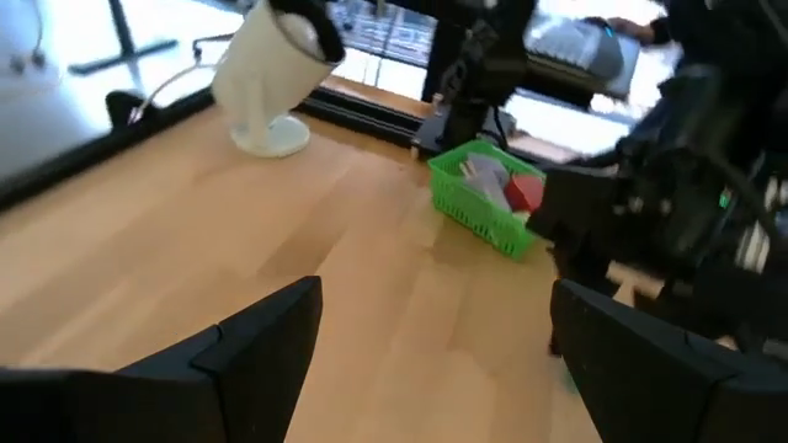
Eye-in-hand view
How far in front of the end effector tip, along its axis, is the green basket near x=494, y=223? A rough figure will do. Around 318 mm to go.
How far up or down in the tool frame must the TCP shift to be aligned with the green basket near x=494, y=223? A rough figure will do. Go 92 mm down.
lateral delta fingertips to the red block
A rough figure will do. Maybe 133 mm right.
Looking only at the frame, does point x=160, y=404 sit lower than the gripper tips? Yes.
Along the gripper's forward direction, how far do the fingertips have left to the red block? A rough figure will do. 347 mm in the pointing direction.
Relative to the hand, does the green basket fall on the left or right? From what I can see, right.
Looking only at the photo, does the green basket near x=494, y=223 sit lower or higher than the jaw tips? In the photo, the green basket near x=494, y=223 appears higher than the jaw tips.
